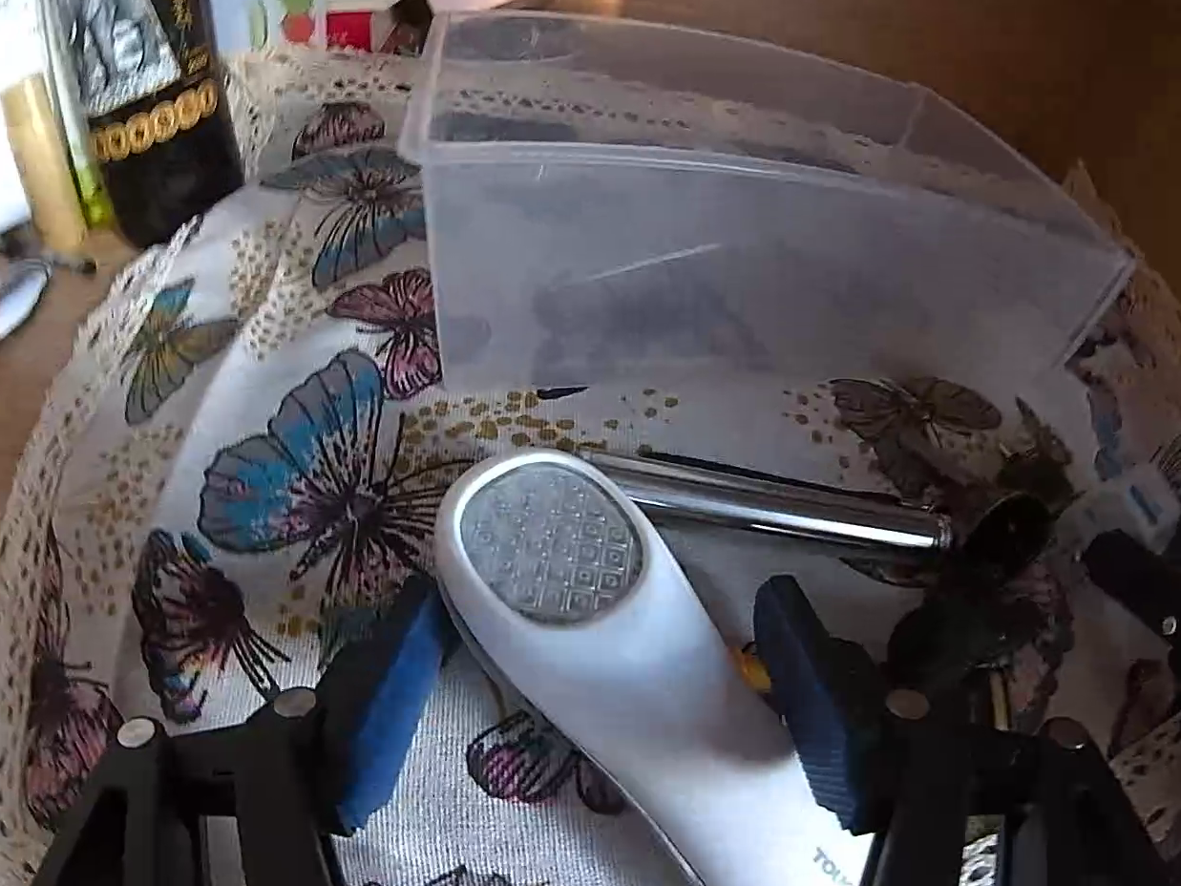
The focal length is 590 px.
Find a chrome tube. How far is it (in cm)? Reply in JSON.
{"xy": [775, 505], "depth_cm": 13.7}
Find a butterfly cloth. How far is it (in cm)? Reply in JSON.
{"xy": [297, 490], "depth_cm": 12.9}
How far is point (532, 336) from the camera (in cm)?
14.5
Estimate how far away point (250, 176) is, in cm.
22.7
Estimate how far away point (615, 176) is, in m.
0.108
